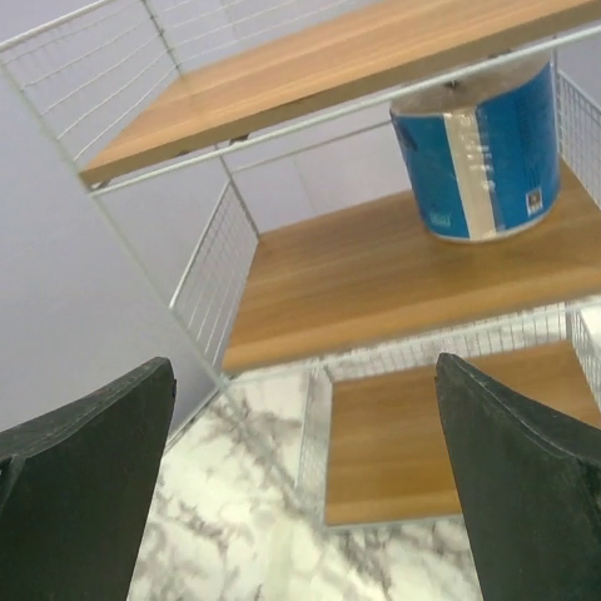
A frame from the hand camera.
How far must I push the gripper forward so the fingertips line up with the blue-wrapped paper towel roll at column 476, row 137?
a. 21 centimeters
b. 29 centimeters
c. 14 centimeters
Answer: a
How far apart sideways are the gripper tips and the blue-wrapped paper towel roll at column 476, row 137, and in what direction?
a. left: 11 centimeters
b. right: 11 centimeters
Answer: b
